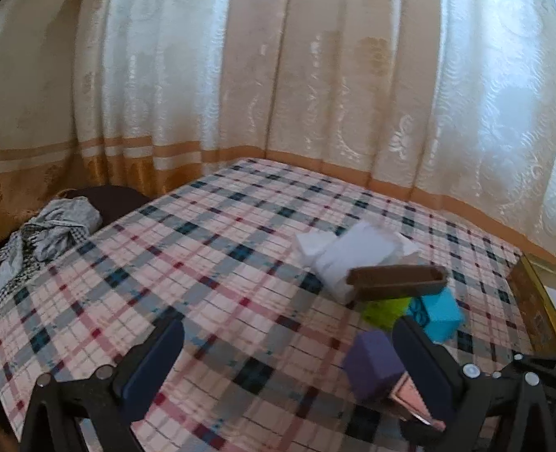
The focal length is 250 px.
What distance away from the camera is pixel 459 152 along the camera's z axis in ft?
1.163

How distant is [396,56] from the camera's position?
31.9cm

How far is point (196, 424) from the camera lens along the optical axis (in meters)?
0.114

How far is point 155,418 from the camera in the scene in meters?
0.111

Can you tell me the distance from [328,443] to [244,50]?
580 mm

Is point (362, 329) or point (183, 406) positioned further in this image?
point (362, 329)

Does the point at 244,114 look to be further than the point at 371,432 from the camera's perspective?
Yes

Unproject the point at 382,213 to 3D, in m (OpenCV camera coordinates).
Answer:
(0.169, -0.022, 0.383)

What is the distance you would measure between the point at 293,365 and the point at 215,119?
0.504m

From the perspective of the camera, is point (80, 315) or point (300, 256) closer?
point (80, 315)

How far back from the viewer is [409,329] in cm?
8.8

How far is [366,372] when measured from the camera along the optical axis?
0.133 meters

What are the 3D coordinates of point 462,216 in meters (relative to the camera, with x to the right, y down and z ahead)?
(0.361, -0.025, 0.399)

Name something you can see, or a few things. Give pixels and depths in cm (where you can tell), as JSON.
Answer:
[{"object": "curtain", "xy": [295, 67], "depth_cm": 41.4}, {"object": "pink case", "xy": [408, 397]}, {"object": "purple block", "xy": [371, 366], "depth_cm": 12.9}, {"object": "white packet", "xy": [356, 253], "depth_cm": 21.7}, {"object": "brown bar", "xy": [398, 279], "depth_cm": 18.0}]

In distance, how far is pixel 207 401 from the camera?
129mm

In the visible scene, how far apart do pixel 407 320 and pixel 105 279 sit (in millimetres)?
257

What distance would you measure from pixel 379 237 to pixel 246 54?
437 mm

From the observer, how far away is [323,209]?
14.58 inches
